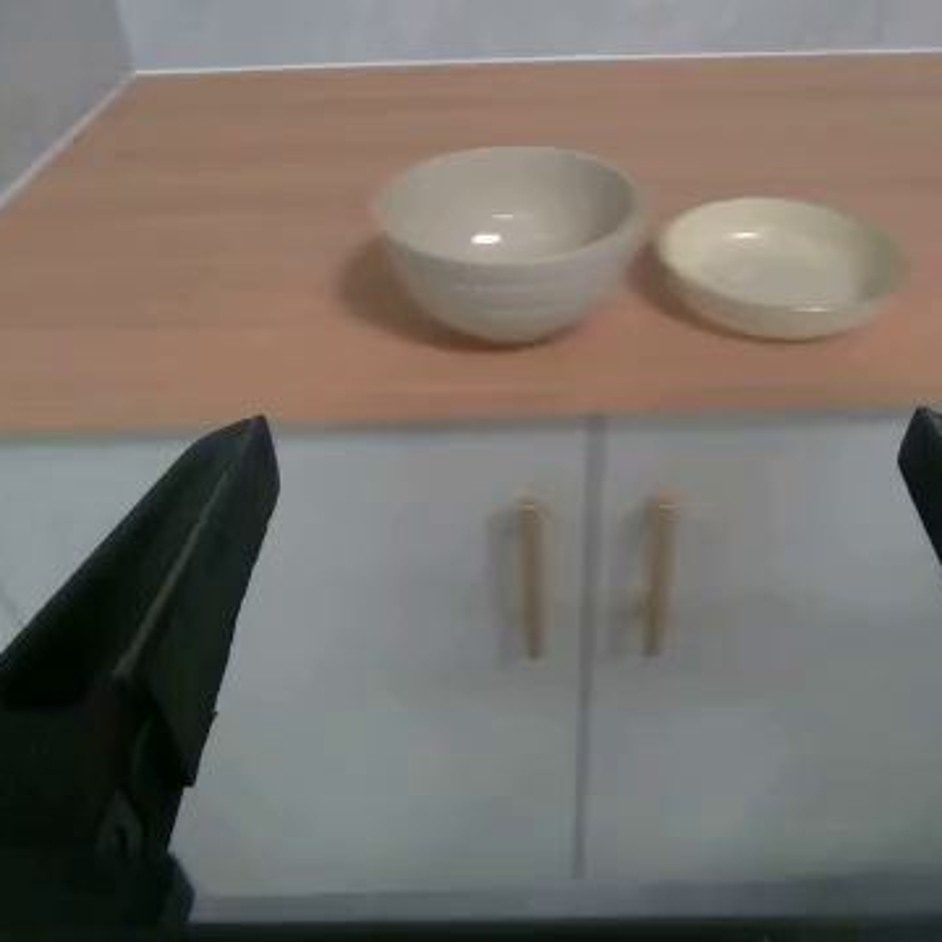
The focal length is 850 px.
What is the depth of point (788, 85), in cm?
74.8
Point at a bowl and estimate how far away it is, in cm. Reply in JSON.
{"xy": [508, 221], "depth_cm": 50.1}
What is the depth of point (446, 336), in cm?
47.8
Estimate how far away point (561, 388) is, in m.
0.443
